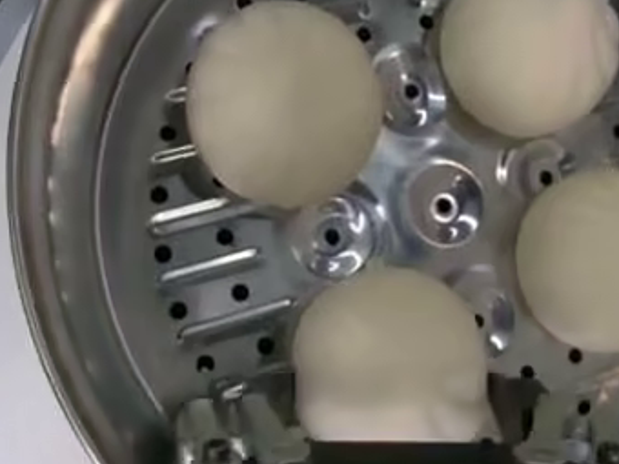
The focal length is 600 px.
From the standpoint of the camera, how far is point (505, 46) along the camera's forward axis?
22.3 centimetres

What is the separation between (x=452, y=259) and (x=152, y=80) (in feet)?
0.464

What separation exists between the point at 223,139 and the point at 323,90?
0.037m

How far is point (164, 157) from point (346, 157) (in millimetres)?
79

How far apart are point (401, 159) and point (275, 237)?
6.3 cm

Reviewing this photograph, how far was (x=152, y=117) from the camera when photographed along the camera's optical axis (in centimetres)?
24.4

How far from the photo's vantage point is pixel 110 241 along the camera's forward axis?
22.9 centimetres

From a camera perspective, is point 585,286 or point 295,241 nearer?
point 585,286

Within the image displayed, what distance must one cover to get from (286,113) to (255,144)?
0.047 ft

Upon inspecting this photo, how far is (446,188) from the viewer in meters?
0.251

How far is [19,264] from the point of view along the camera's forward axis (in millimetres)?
169

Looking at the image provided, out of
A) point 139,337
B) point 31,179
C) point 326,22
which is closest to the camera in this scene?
point 31,179

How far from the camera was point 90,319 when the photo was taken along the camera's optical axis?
21.8 cm

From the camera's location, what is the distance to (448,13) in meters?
0.245

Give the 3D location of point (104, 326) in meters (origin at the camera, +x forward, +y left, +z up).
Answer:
(0.226, 0.075, -0.035)

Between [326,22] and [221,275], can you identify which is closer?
[326,22]

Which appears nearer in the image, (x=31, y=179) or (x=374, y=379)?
(x=31, y=179)

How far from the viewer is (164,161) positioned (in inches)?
9.63

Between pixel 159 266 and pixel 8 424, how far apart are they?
19.9 centimetres

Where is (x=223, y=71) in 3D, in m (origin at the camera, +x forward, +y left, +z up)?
(0.195, 0.027, 0.051)

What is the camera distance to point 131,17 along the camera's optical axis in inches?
8.69

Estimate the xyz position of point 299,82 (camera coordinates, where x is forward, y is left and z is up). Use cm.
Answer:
(19.4, 0.3, 4.8)

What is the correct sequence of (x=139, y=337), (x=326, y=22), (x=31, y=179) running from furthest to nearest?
1. (x=139, y=337)
2. (x=326, y=22)
3. (x=31, y=179)
